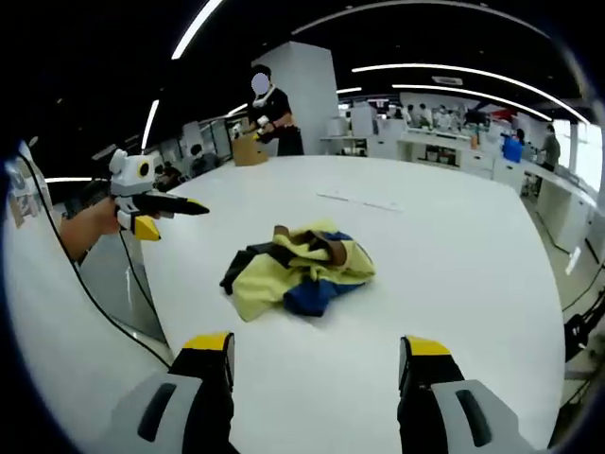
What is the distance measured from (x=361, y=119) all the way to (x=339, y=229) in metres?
2.350

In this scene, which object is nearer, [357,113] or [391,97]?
[357,113]

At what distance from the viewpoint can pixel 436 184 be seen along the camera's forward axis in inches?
24.97

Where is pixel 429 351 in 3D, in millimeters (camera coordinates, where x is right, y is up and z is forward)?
(57, -54, 76)

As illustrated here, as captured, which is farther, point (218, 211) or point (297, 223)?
point (218, 211)

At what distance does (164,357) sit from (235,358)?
0.166m

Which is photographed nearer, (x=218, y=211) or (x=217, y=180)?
(x=218, y=211)

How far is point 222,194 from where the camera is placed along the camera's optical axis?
863mm

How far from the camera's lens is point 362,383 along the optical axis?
181 mm

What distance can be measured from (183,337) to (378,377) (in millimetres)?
293

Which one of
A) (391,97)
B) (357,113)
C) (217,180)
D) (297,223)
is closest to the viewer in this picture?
(297,223)

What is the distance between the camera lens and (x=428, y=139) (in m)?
2.016

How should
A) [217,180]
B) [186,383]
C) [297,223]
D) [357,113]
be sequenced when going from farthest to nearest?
1. [357,113]
2. [217,180]
3. [297,223]
4. [186,383]

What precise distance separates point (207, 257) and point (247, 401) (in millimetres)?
349

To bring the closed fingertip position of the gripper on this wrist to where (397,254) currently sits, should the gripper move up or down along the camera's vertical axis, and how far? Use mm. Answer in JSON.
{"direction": "up", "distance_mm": 31}

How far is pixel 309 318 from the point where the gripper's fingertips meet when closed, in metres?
0.154

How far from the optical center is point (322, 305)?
0.261 metres

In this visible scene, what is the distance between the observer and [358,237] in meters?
0.418

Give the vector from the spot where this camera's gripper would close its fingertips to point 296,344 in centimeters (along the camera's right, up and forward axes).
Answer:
(-3.3, -7.9, 11.0)

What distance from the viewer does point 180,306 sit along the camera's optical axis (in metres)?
0.308

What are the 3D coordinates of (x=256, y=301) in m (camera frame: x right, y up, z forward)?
(-0.084, -0.088, 0.282)

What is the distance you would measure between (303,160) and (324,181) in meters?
0.542

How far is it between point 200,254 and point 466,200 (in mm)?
811

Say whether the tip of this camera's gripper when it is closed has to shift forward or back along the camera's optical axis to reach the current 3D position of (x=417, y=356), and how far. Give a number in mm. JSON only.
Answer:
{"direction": "back", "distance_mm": 53}

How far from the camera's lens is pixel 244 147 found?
1339 millimetres

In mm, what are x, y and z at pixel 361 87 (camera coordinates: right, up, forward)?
(1349, 4280, 4228)

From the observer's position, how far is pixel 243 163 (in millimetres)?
1385
